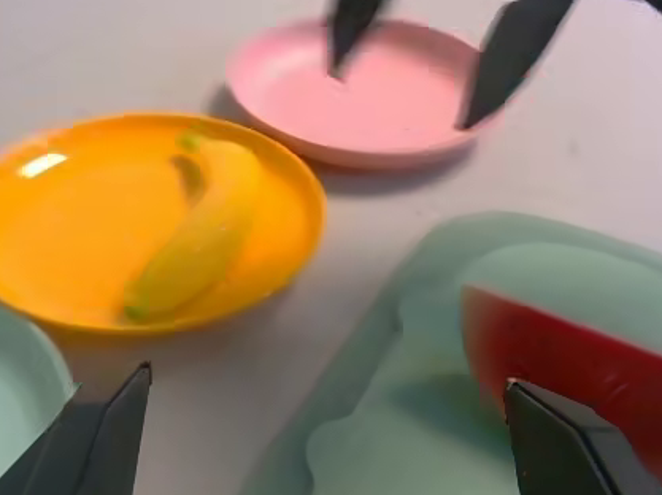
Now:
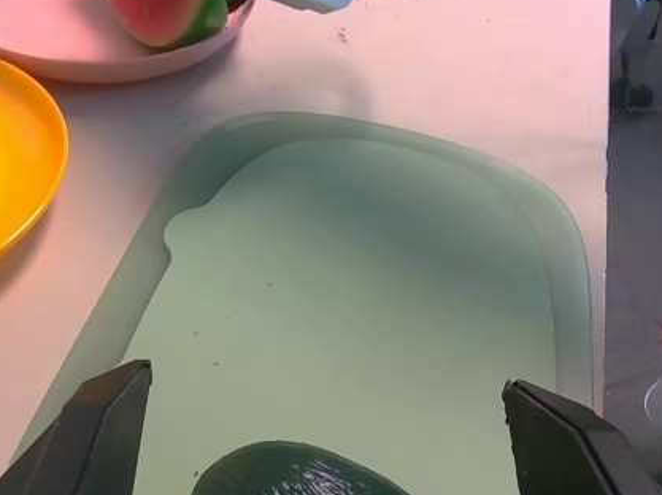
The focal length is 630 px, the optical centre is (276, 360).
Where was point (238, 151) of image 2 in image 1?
[469, 244]
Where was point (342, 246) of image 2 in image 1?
hidden
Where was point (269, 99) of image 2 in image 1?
[501, 200]
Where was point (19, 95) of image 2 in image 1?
[287, 173]
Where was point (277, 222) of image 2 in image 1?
hidden
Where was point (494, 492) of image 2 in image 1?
out of view
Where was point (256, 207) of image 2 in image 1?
hidden
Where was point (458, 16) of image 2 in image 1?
out of view
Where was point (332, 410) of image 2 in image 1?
out of view
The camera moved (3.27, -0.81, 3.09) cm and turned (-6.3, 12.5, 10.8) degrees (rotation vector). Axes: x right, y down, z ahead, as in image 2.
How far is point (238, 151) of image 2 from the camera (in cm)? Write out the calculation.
Match in image 1: (469, 244)
Lens distortion: small
Without the rotation = (469, 244) rotated by (6.3, -12.5, -10.8) degrees = (299, 155)
Parallax in x = 299 − 238 = 61 px
Pixels from centre = 299 − 276 = 23 px
Depth = (focal length × move right − pixels from centre × move ahead) ÷ parallax = (630 × 3.27 − 23 × 3.09) ÷ 61 = (2060.1 − 71.07) ÷ 61 = 1989.03 ÷ 61 = 32.6 cm
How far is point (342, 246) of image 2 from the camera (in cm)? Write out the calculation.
Match in image 1: hidden, so can't triangulate
Estimated depth ≈ 28.5 cm
